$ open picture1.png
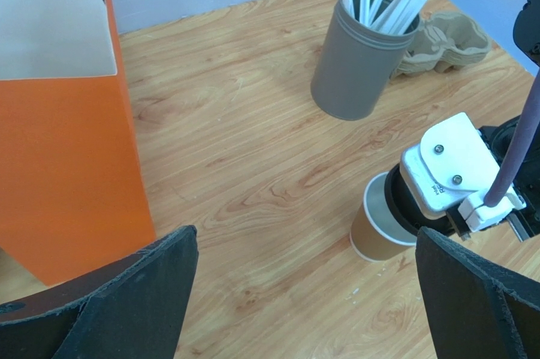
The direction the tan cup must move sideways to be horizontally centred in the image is left.
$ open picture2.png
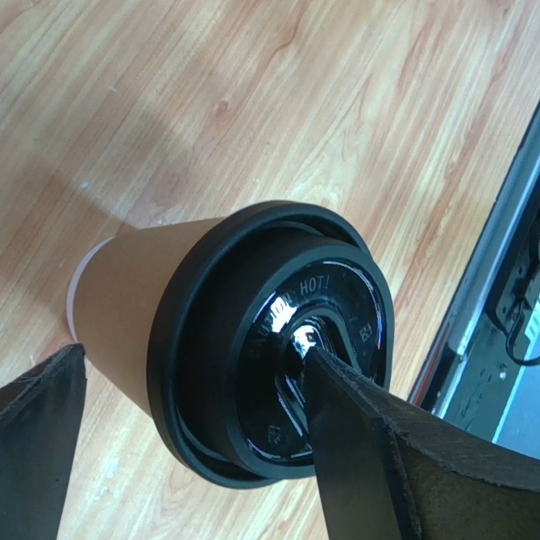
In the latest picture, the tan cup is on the left.
